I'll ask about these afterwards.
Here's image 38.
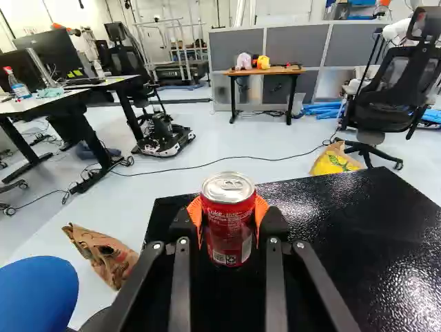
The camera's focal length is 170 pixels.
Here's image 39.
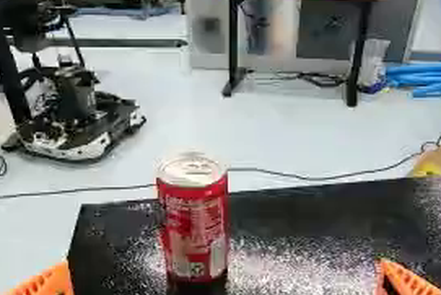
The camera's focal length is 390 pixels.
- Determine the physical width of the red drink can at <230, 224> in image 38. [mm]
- About 44 mm
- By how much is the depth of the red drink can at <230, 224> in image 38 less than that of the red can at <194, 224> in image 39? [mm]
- 144 mm
